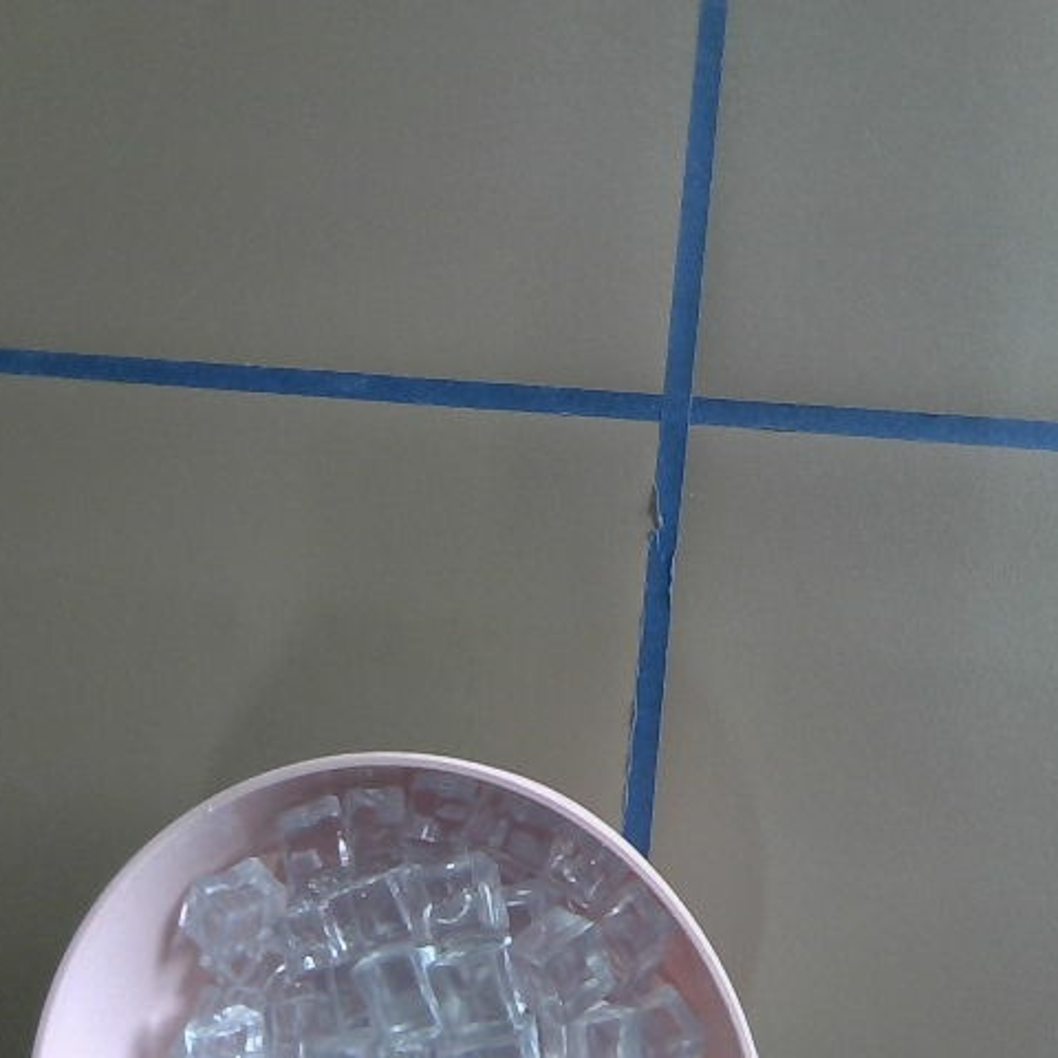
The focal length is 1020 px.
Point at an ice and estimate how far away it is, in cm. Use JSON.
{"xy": [563, 957], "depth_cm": 30.5}
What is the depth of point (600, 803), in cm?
36.7
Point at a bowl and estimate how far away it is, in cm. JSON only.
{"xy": [126, 981], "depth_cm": 31.0}
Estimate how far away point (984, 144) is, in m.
0.369
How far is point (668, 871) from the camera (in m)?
0.363
